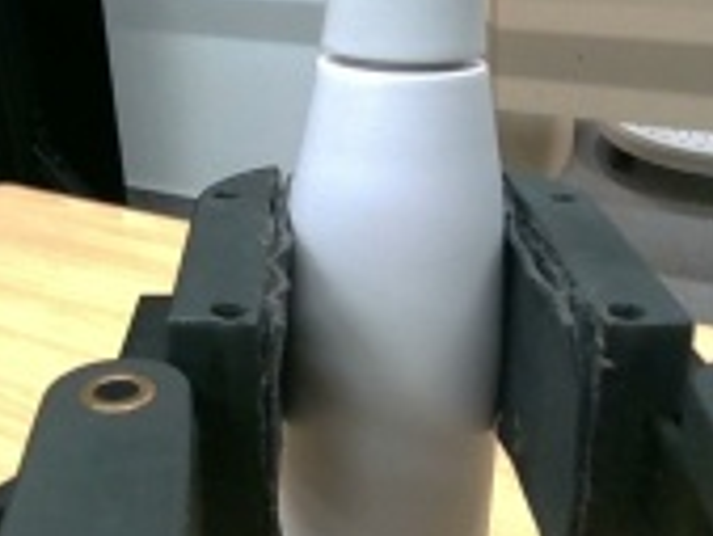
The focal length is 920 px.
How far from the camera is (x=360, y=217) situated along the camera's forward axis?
0.09m

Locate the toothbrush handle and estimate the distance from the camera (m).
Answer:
(390, 297), 0.092 m

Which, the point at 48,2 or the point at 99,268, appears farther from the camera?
the point at 48,2

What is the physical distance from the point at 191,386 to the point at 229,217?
0.95 inches

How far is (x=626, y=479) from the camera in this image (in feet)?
0.26

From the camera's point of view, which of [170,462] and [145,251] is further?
[145,251]

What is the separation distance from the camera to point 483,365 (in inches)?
3.89

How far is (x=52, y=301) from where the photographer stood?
0.48 metres

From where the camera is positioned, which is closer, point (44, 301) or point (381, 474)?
point (381, 474)

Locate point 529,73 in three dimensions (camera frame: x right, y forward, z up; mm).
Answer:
(259, 1381, 295)

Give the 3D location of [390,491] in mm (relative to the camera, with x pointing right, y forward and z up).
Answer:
(3, 99, -23)

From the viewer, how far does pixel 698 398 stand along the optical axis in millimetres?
73

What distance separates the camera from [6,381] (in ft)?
1.40

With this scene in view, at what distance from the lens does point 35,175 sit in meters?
1.51

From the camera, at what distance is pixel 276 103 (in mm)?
1555

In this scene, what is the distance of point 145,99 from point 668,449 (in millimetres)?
1677

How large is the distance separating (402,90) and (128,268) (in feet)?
1.47
